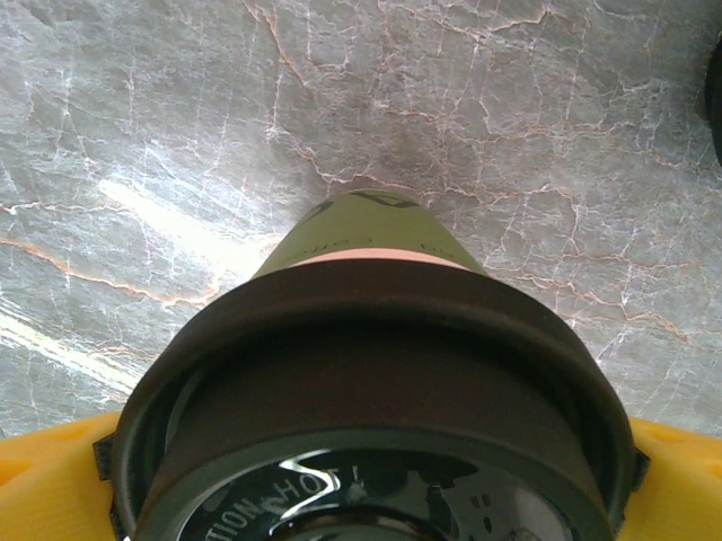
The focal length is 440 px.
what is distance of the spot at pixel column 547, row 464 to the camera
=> 0.051 m
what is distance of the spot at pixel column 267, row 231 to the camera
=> 0.174 m
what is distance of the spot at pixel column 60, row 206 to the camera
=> 0.170 m
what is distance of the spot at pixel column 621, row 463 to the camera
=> 0.071 m
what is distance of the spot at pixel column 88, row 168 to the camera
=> 0.164 m
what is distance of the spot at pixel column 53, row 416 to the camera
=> 0.212 m
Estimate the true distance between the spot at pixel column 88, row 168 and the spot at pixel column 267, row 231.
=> 0.070 m
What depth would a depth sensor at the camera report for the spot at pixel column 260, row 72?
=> 0.151 m
